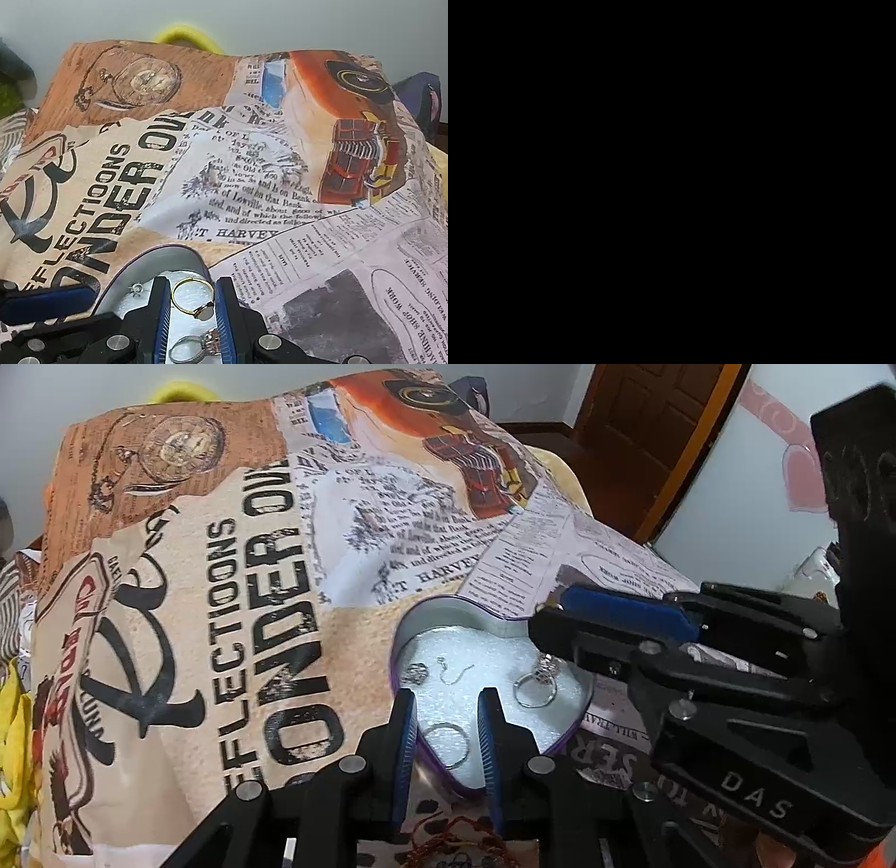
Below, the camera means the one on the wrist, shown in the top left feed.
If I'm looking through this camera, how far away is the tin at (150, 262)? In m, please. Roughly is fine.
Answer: The depth is 0.18 m.
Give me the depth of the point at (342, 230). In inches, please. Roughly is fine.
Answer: Depth: 9 in.
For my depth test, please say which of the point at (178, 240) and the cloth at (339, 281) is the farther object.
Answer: The point at (178, 240) sits farther back.
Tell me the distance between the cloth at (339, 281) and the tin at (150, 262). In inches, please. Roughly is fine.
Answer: About 5 in.
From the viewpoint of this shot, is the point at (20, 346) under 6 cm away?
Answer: no
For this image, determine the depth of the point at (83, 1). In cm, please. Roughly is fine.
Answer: Roughly 112 cm from the viewpoint.
